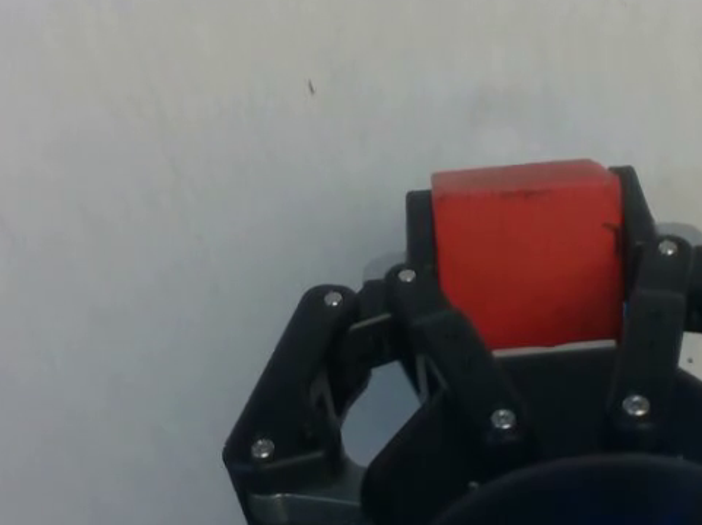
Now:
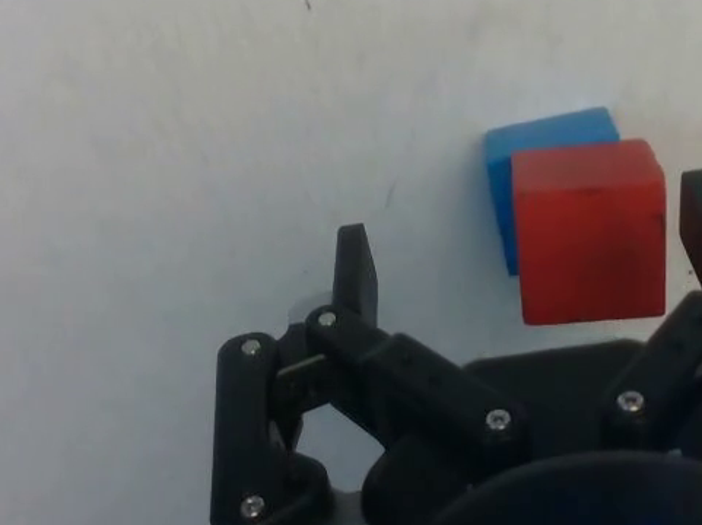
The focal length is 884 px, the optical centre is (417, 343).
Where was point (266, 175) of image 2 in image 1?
[265, 253]
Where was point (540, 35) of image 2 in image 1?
[540, 115]
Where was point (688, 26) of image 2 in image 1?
[684, 106]
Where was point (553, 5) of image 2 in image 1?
[553, 85]
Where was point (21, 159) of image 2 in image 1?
[15, 238]
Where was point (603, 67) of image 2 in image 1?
[602, 145]
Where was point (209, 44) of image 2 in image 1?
[212, 123]
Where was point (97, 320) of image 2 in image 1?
[83, 405]
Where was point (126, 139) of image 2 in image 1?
[124, 217]
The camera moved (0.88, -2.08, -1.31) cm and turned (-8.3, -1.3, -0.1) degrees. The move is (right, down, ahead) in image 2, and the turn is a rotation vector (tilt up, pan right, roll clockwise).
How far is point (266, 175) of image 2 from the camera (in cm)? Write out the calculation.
Match in image 1: (265, 253)
Lens distortion: small
With the camera's turn undone = (265, 253) rotated by (8.3, 1.3, 0.1) degrees = (282, 121)
Parallax in y = 121 − 175 = -54 px
Pixels from centre = 121 − 343 = -222 px
Depth = (focal length × move down − pixels from centre × move ahead) / parallax = (884 × (-2.08) − (-222) × (-1.31)) / (-54) = (-1838.72 − 290.82) / (-54) = -2129.54 / (-54) = 39.4 cm
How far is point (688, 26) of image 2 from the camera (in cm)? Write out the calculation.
Match in image 1: (684, 106)
Lens distortion: small
With the camera's turn undone = (684, 106) rotated by (8.3, 1.3, 0.1) degrees = (721, -40)
Parallax in y = -40 − 26 = -66 px
Pixels from centre = -40 − 343 = -383 px
Depth = (focal length × move down − pixels from centre × move ahead) / parallax = (884 × (-2.08) − (-383) × (-1.31)) / (-66) = (-1838.72 − 501.73) / (-66) = -2340.45 / (-66) = 35.5 cm
